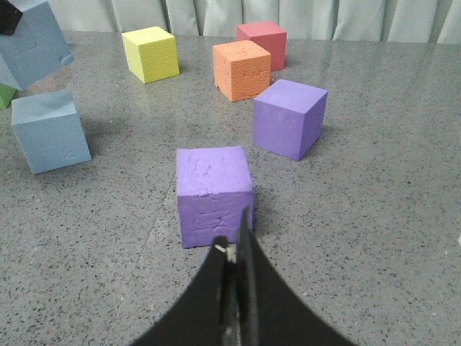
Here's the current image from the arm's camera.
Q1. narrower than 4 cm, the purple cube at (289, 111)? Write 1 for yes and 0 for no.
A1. 0

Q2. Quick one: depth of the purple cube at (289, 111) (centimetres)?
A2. ~35.8 cm

